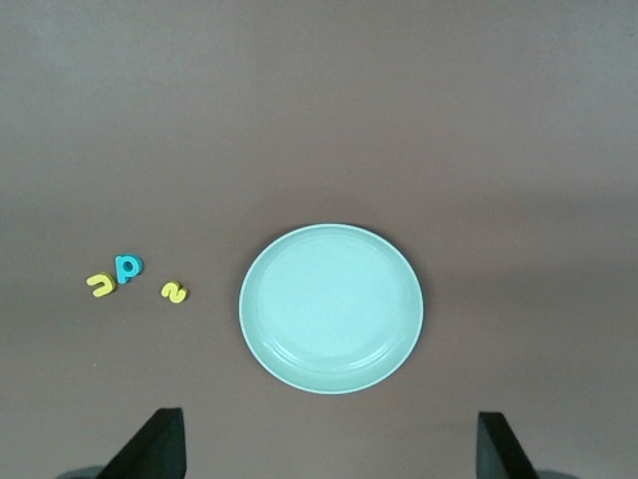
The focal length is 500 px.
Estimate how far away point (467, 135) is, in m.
0.516
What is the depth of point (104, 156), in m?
0.509
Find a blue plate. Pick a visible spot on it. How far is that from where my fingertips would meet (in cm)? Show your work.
Where the fingertips would meet: pixel (335, 423), depth ~ 16.4 cm
Blue plate: pixel (329, 296), depth ~ 55.5 cm
Forward = object depth - fingertip depth = 55.5 - 16.4 = 39.1 cm
Right of the fingertips ~ -3.2 cm
Down from the fingertips ~ 0.2 cm
Total distance = sqrt(forward**2 + right**2 + down**2) = sqrt(39.1**2 + (-3.2)**2 + 0.2**2) = 39.2 cm
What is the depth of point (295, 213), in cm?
53.1
